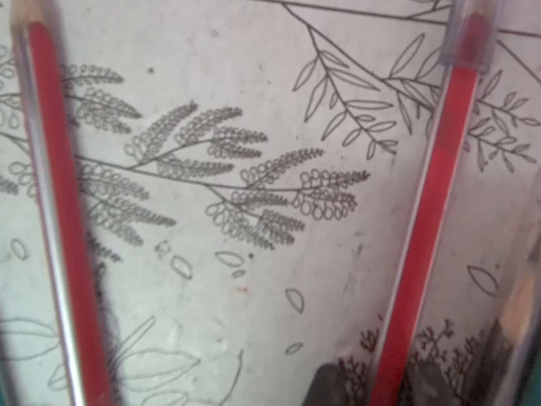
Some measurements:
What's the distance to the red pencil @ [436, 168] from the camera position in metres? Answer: 0.091m.
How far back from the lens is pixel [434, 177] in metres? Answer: 0.092m.
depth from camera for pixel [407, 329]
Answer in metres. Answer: 0.098m.
